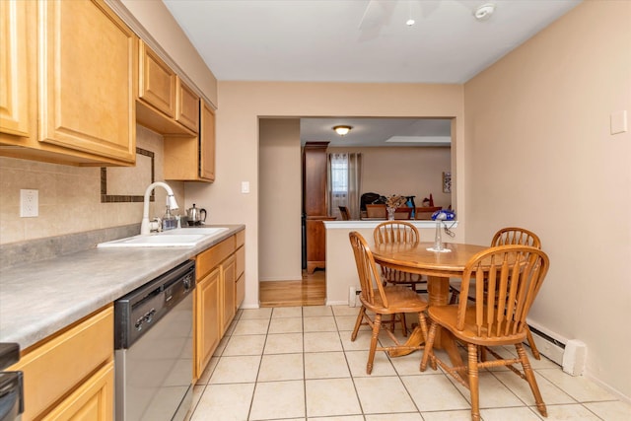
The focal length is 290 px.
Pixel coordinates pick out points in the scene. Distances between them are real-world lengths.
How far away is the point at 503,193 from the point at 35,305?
3079 millimetres

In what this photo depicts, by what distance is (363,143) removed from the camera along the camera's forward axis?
21.5 feet

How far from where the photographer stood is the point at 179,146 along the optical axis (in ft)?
8.37

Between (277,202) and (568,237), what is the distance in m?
3.06

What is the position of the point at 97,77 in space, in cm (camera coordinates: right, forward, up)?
(-93, 125, 57)

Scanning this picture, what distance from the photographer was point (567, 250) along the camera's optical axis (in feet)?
6.53

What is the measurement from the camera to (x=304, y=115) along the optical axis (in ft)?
10.2

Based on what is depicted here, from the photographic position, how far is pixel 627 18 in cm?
161

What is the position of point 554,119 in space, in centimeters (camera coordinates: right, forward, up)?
(172, 209, 65)

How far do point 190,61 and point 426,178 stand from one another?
6.01m

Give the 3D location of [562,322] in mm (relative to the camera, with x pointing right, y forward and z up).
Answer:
(1719, 2025, -782)

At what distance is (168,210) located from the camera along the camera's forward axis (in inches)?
98.8

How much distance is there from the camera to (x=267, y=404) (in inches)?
63.8

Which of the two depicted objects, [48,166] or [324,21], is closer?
[48,166]

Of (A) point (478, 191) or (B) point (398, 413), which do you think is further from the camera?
(A) point (478, 191)

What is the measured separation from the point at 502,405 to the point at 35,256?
7.91 ft

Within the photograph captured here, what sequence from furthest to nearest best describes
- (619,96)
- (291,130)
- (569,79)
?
(291,130) > (569,79) > (619,96)

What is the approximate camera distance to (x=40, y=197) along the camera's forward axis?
1338 mm

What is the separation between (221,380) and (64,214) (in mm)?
1300

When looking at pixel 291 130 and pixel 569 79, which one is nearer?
pixel 569 79

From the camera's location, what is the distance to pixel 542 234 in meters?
2.19

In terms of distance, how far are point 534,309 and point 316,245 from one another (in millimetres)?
2968

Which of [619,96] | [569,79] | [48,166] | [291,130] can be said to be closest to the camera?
[48,166]
